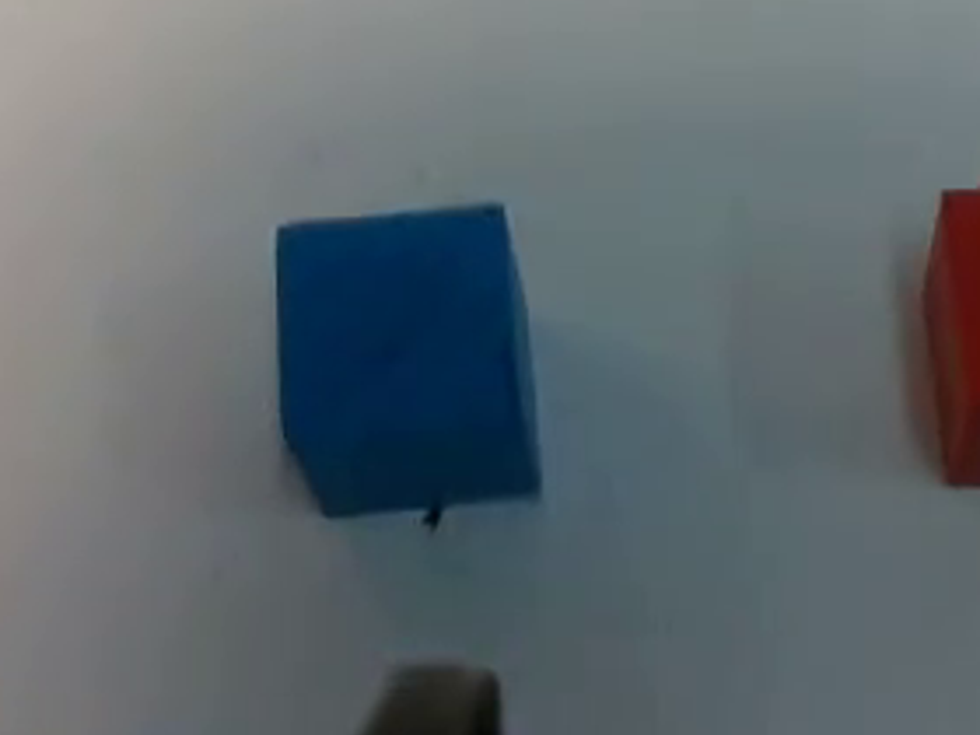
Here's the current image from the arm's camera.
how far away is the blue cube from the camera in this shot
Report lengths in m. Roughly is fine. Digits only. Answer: 0.41
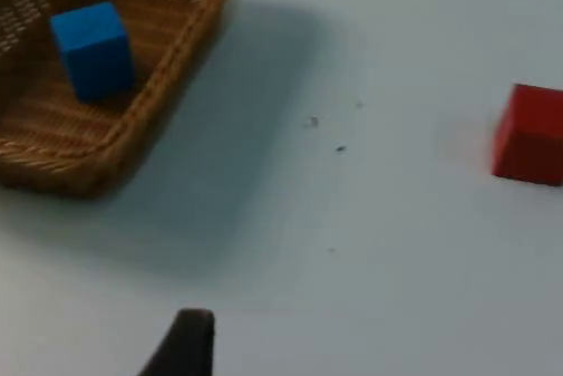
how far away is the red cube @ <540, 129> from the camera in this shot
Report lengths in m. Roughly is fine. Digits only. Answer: 0.45
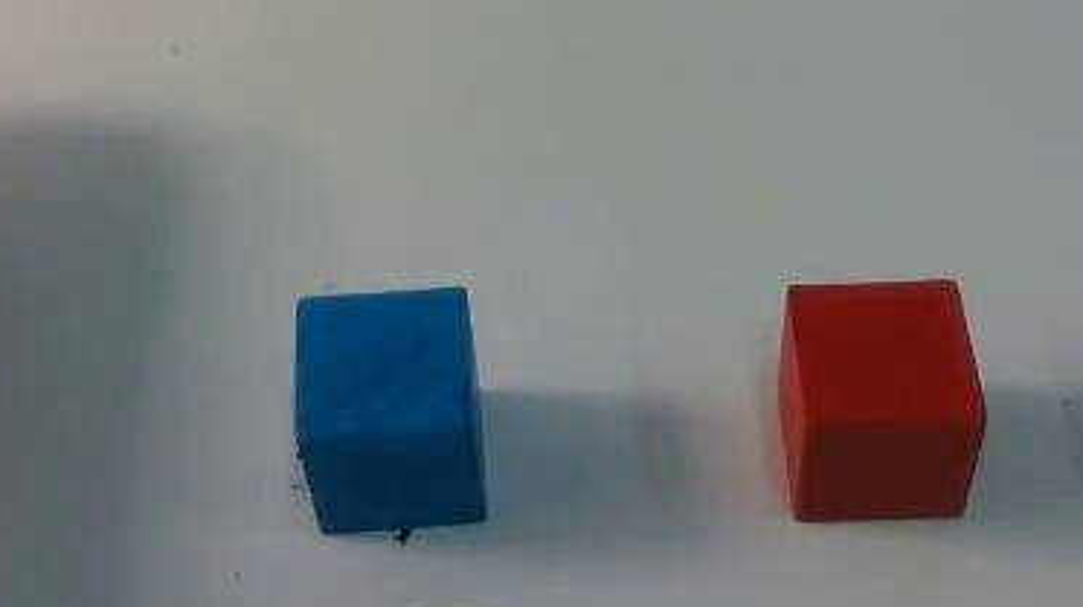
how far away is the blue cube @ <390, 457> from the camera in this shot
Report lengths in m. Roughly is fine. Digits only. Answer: 0.46
